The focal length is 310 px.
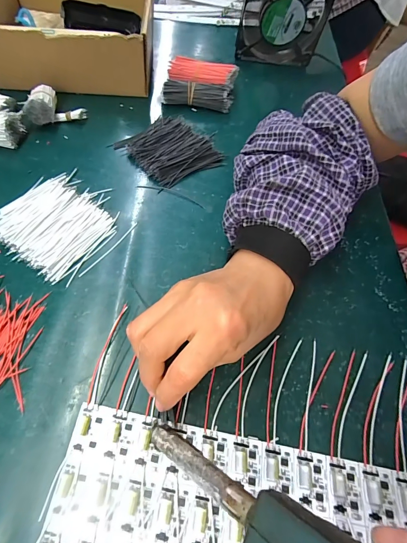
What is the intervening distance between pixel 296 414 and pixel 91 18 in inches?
21.18

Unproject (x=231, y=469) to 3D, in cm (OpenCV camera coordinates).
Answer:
(1.7, 13.4, 23.1)

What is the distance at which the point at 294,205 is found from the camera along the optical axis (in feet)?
0.873

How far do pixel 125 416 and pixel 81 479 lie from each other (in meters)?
0.046

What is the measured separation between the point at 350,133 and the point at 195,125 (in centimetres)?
18.8

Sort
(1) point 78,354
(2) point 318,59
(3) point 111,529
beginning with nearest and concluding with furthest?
(3) point 111,529 < (1) point 78,354 < (2) point 318,59

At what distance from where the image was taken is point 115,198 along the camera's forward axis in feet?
1.083

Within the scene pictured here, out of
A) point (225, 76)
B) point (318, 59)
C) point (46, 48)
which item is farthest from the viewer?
point (318, 59)

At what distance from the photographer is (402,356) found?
0.942 feet

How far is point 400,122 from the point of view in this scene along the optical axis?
0.272m

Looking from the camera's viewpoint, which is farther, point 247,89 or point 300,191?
point 247,89

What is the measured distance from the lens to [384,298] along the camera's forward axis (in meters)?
0.313

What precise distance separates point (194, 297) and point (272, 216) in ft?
0.337

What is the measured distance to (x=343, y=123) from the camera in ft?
0.962

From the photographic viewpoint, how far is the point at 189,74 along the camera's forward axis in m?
0.417

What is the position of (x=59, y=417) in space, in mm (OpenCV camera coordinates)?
(-108, 106, 230)

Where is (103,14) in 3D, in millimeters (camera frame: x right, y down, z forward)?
(-141, -364, 401)

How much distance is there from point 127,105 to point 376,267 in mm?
362

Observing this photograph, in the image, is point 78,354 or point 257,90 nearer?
point 78,354

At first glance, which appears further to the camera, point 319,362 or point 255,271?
point 319,362

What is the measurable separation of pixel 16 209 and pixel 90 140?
0.438 feet

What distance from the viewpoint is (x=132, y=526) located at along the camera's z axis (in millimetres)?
207

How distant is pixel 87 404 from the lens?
236 millimetres
